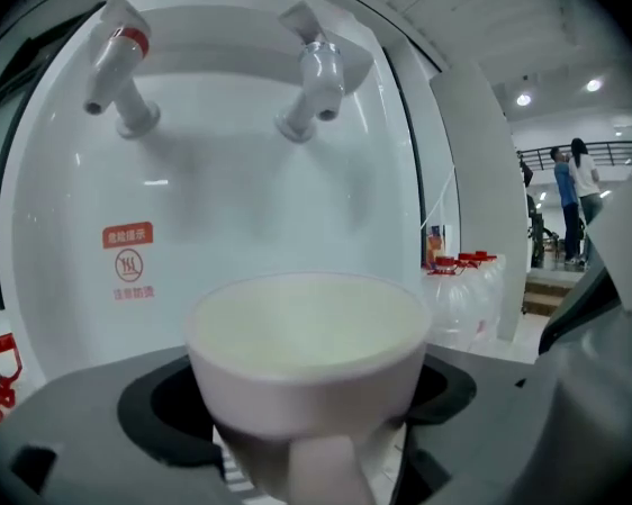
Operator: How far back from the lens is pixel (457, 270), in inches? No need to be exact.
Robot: 20 in
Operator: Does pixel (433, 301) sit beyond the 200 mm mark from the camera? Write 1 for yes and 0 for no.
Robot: 1
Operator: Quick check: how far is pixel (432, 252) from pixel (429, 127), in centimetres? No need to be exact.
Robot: 92 cm
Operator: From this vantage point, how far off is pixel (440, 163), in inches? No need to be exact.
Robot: 38 in
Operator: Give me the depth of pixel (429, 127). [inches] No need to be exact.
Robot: 38 in
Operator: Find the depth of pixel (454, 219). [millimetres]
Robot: 918 mm
